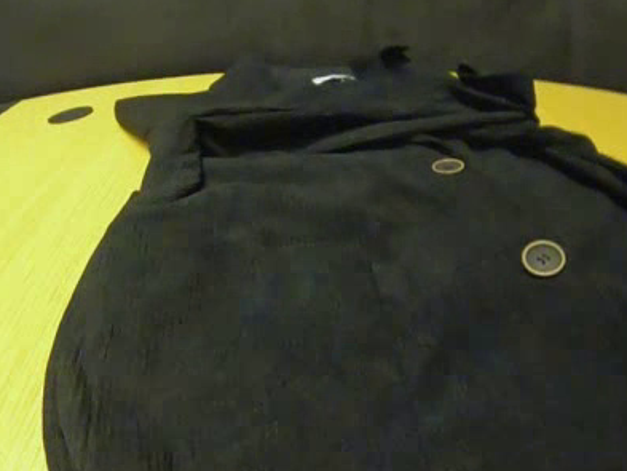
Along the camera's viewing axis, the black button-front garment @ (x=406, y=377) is 16.7 cm out.
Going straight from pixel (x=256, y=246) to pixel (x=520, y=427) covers 14.5 cm.
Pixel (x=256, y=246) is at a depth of 23.5 cm.
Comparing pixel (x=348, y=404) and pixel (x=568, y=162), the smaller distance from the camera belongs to pixel (x=348, y=404).
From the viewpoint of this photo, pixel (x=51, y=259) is 24.9 cm away.
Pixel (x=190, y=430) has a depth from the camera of 14.7 cm.
